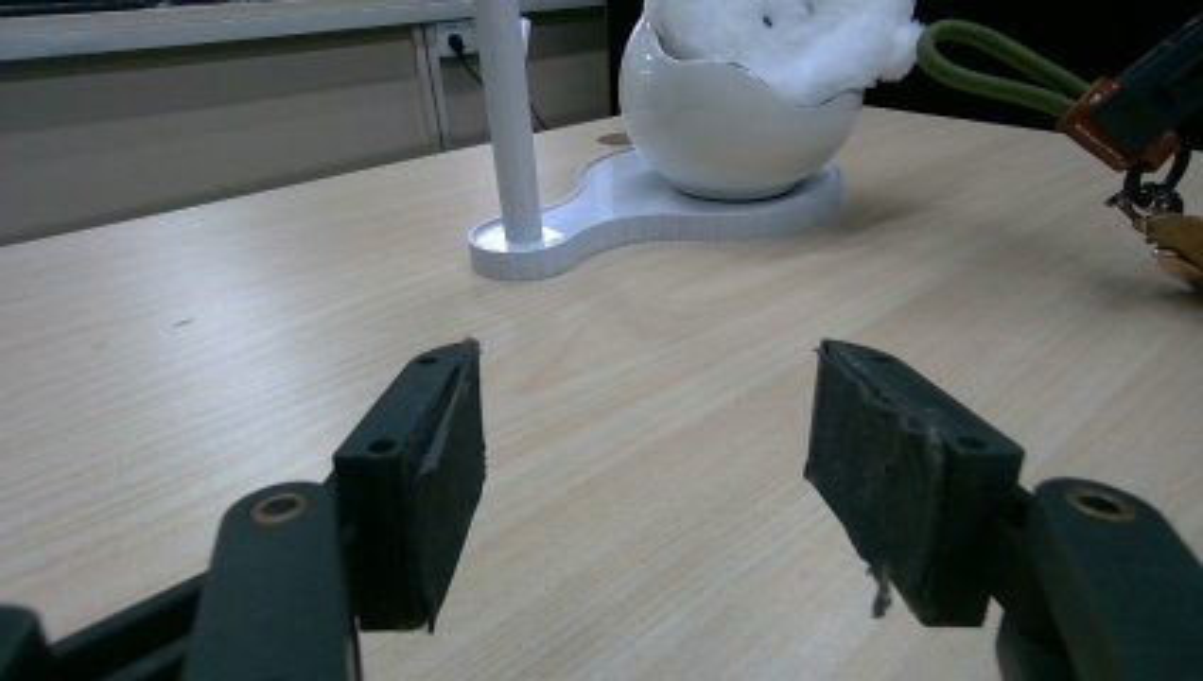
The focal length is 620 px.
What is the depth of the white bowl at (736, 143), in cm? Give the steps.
True size ≈ 11.8 cm
Opposite edges: (620, 91), (827, 161)
Size in the image = sqrt((827 - 620)^2 + (161 - 91)^2) = 219 px
Distance from the camera = focal length * true size / size in the image = 620 * 11.8 / 219 = 33.4 cm
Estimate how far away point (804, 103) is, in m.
0.308
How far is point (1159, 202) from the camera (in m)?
0.246
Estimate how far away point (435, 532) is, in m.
0.078
